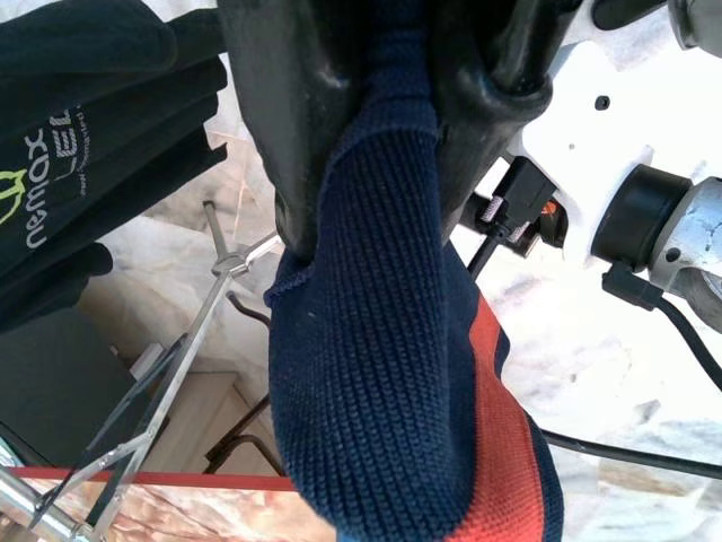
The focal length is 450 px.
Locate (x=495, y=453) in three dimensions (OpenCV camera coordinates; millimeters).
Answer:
(20, 26, 67)

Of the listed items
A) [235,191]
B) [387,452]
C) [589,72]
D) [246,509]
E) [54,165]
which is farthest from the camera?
[235,191]

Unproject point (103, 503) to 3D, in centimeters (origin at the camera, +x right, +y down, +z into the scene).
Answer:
(-33.8, 29.3, 58.8)

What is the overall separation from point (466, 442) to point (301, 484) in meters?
0.024

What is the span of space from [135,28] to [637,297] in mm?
481

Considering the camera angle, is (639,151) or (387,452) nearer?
(387,452)

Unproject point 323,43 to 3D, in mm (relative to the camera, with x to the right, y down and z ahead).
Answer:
(-5, -32, 61)

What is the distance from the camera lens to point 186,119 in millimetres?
708

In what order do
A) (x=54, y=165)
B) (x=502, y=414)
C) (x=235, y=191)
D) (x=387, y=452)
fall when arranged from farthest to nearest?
(x=235, y=191), (x=54, y=165), (x=502, y=414), (x=387, y=452)

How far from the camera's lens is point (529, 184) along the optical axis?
194 mm

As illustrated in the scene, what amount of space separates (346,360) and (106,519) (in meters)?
0.691

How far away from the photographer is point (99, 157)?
22.12 inches

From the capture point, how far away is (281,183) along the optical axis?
3.07 inches

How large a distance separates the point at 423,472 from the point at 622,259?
0.201 metres

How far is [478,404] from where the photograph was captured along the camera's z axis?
2.84 inches

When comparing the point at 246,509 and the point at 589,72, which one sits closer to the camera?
the point at 589,72

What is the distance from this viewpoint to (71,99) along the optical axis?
17.21 inches

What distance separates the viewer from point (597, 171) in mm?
194

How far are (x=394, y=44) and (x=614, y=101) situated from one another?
0.157m

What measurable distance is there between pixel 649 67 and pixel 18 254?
1.007 m

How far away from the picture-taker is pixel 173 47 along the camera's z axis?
1.537ft

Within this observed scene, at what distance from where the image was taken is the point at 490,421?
0.235 ft

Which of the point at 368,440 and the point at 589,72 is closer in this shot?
the point at 368,440
